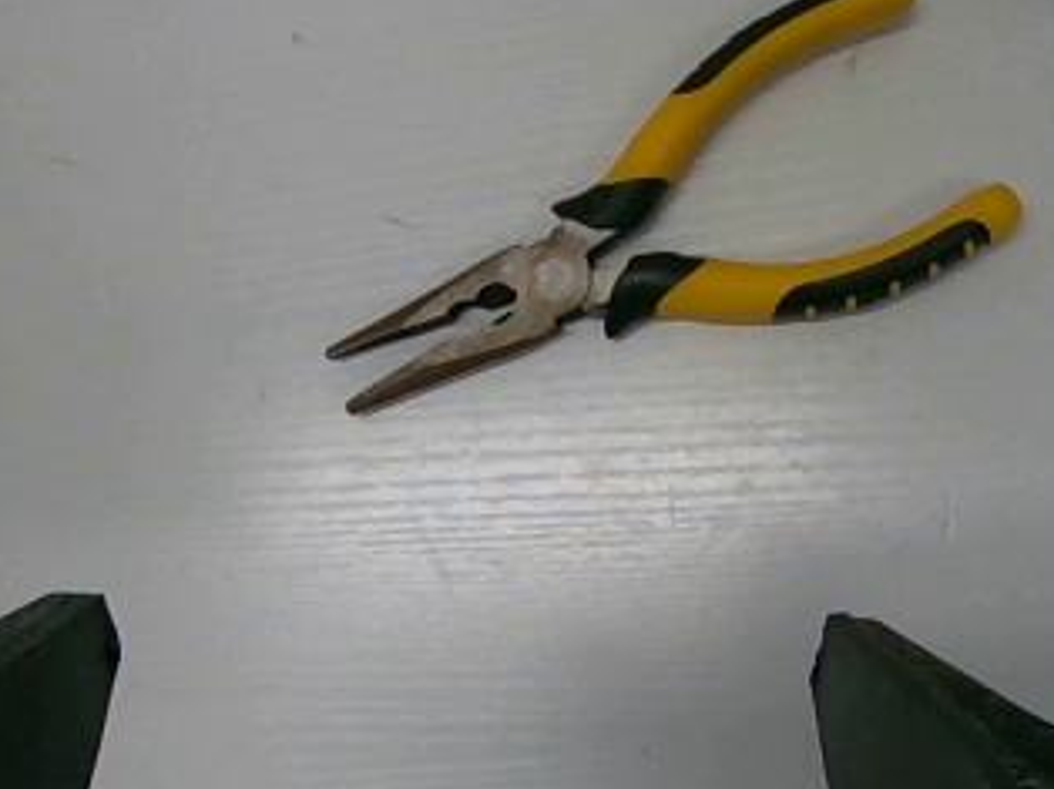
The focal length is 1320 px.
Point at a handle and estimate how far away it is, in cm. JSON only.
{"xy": [659, 287], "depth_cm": 30.7}
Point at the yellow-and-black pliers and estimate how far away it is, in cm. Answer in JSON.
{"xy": [542, 287], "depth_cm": 31.5}
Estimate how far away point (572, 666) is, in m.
0.319
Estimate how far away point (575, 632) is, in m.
0.319
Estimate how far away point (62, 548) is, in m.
0.347
